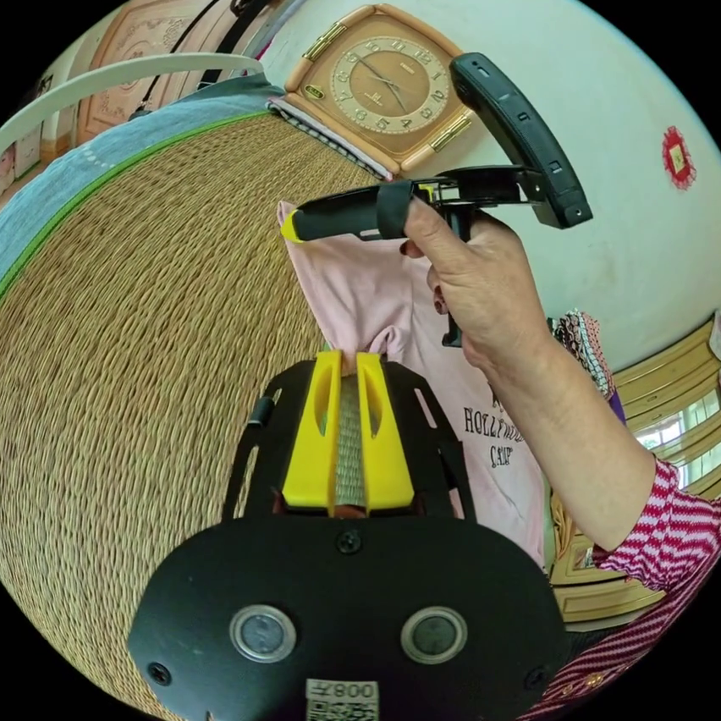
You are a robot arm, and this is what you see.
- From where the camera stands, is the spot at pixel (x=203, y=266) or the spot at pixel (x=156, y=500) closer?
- The spot at pixel (x=156, y=500).
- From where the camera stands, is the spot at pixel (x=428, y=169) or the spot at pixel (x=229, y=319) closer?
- The spot at pixel (x=229, y=319).
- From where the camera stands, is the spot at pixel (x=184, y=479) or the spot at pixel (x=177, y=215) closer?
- The spot at pixel (x=184, y=479).
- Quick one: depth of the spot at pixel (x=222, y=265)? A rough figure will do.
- 153mm.
